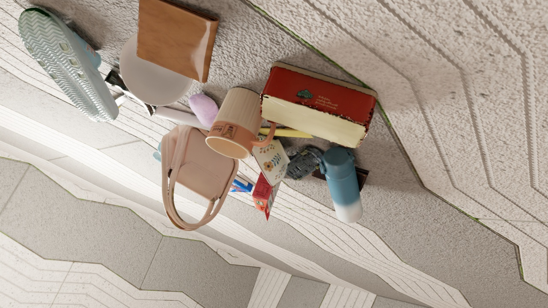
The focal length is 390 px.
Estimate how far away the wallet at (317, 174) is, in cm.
89.0
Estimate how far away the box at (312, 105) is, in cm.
60.6
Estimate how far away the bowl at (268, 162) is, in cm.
83.6
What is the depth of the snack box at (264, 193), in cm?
100.2
